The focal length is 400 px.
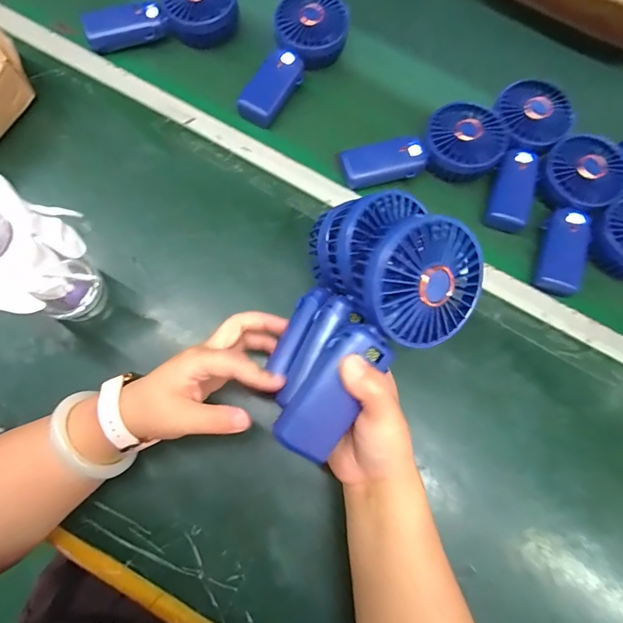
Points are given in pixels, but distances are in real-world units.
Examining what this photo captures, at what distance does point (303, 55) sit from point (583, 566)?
597 mm

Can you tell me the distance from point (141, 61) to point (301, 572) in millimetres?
597

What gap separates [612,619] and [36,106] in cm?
75.0

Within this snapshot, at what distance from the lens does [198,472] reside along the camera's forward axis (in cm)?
37.6

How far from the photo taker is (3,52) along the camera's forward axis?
41.3cm

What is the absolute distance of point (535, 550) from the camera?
0.356 meters

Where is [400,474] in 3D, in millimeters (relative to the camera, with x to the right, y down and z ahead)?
(62, 113, 279)

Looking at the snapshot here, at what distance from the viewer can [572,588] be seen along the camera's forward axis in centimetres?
34.2

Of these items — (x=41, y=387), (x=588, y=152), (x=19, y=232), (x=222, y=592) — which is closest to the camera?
(x=19, y=232)

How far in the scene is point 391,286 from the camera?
25.3 centimetres

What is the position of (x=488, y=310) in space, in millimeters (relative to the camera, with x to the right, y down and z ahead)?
(182, -2, 415)

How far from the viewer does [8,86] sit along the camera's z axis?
413 millimetres

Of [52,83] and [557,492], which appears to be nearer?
[557,492]

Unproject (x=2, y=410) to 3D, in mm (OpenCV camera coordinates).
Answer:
(-288, 92, 375)

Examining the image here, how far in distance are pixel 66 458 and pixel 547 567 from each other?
41.3 cm

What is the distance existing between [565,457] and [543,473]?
0.026m

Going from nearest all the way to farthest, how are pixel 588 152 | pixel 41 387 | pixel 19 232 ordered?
pixel 19 232
pixel 41 387
pixel 588 152

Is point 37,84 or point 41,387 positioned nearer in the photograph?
point 41,387

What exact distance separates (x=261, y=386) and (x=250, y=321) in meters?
0.065

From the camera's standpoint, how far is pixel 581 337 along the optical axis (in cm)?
41.4

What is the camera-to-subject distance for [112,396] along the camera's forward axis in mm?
321

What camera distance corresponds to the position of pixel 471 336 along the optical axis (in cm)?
40.5
